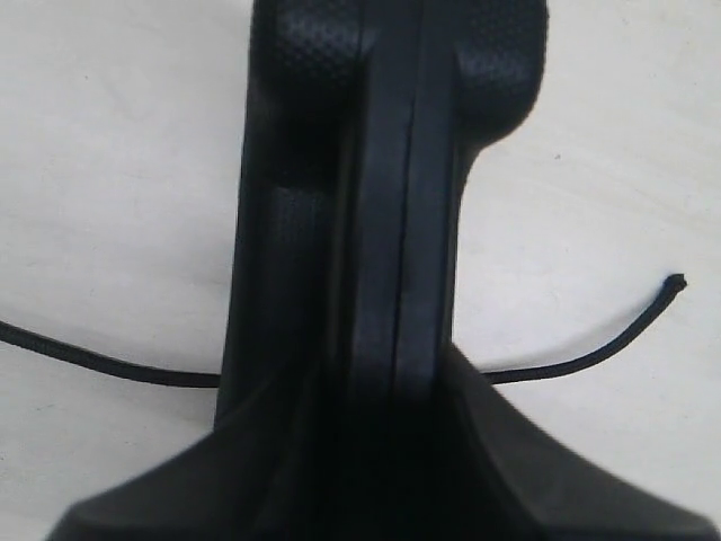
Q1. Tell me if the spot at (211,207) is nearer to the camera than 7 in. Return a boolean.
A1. false

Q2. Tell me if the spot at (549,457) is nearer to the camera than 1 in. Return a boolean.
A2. false

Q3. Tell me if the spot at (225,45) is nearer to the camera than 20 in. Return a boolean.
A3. true

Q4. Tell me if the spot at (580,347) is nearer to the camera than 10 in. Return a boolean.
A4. false

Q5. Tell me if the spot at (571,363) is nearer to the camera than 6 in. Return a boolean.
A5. false

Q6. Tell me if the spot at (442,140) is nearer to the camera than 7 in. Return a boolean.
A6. true

